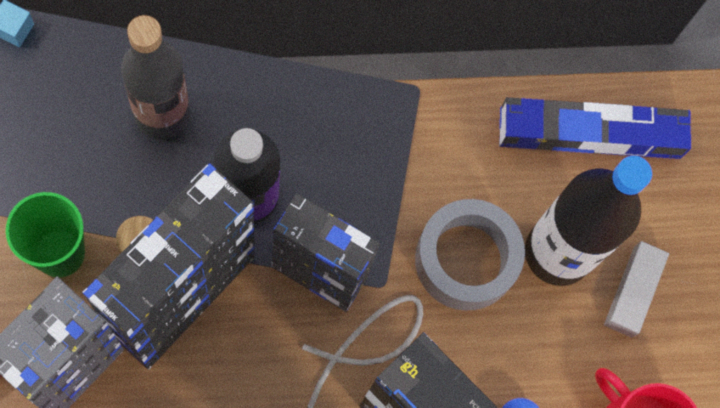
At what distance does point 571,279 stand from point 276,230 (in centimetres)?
33.8

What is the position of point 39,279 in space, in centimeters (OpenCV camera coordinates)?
(-33.4, 7.8, 139.0)

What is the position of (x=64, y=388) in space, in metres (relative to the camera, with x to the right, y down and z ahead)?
(-0.282, 0.175, 1.272)

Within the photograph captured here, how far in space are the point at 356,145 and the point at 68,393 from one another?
0.40 meters

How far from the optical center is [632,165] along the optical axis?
45.29 inches

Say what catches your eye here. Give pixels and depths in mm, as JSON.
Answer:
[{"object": "bottle", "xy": [251, 168], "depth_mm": 1275}]

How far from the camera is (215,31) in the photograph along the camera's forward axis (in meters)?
2.15

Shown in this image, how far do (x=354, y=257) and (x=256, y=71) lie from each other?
31.3 cm

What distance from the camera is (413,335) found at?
55.03 inches

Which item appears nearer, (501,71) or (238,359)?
(238,359)

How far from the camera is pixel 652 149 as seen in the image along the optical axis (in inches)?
56.95

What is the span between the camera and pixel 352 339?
1392 millimetres

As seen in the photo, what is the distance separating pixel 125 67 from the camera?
129.6cm

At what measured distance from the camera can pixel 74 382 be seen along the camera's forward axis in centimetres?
129.3

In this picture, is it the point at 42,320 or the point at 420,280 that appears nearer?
the point at 42,320

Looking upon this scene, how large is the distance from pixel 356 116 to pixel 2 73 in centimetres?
38.5

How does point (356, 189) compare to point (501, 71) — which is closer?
point (356, 189)

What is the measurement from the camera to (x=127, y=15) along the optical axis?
2.06 m
